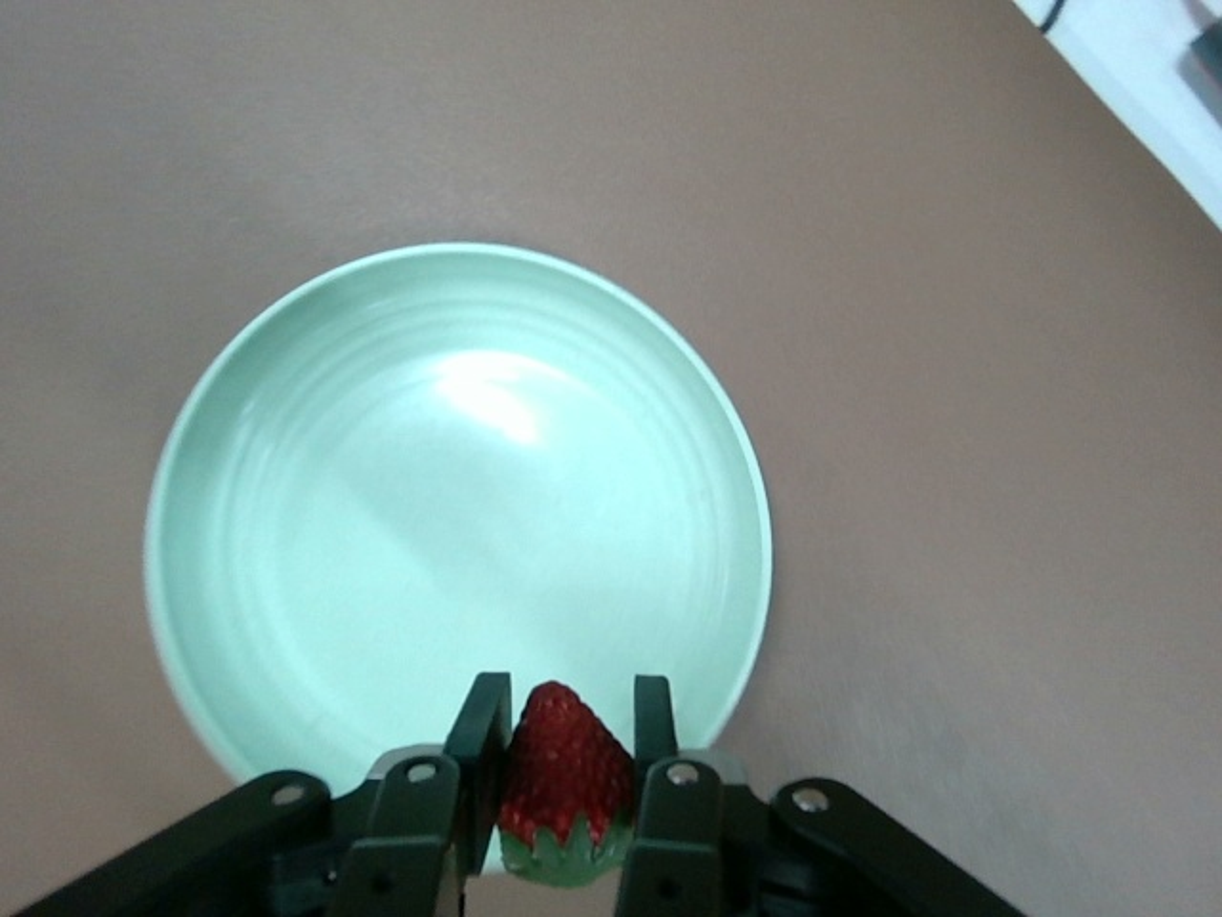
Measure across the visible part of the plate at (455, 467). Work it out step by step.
Physical size ≈ 19.7 cm
Edges: (145, 549), (759, 471)
Size in the image = √((759 - 145)² + (549 - 471)²) = 619 px
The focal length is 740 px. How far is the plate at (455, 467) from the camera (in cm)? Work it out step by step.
Distance from the camera = focal length · physical size / size in the image = 740 · 19.7 / 619 = 23.6 cm
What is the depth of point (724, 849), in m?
0.104
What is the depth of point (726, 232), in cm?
26.0
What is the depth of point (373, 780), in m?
0.122
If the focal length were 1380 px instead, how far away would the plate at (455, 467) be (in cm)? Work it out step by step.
Distance from the camera = focal length · physical size / size in the image = 1380 · 19.7 / 619 = 43.9 cm
